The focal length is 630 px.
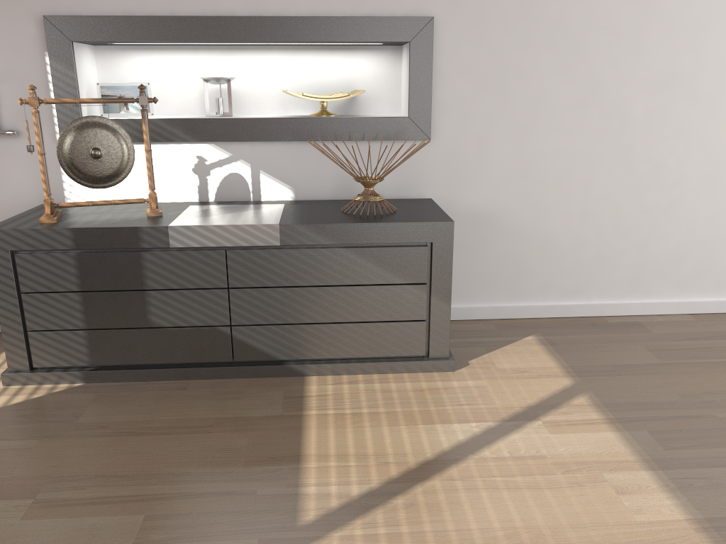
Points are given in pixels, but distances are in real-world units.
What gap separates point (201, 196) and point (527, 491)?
1.85 meters

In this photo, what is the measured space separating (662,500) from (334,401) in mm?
1086

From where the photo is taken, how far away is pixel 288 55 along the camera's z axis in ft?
9.53

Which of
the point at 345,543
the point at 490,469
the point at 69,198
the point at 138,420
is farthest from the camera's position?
the point at 69,198

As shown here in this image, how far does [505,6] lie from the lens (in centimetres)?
267

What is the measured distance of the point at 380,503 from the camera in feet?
5.62

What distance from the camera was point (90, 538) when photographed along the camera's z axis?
5.20 ft

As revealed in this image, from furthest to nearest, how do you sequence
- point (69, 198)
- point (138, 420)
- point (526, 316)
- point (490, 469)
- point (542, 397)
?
1. point (526, 316)
2. point (69, 198)
3. point (542, 397)
4. point (138, 420)
5. point (490, 469)

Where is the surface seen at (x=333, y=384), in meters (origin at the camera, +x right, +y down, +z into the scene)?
(-0.11, 0.43, 2.39)

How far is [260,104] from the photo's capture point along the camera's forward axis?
296cm

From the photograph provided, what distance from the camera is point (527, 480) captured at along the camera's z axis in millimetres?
1811

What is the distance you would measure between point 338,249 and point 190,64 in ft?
4.08

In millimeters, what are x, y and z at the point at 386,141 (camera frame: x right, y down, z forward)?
(103, -582, 2799)

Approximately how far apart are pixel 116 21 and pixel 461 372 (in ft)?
6.55

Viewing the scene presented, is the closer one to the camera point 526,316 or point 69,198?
point 69,198

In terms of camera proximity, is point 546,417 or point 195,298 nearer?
point 546,417

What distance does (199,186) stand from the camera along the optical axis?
9.19ft

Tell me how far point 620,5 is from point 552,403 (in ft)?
5.68

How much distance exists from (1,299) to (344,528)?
156cm

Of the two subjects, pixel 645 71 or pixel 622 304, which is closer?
pixel 645 71

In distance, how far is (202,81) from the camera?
9.55 ft

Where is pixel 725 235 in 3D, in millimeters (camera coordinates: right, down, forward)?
(1750, -176, 3033)

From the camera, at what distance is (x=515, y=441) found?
6.59 ft
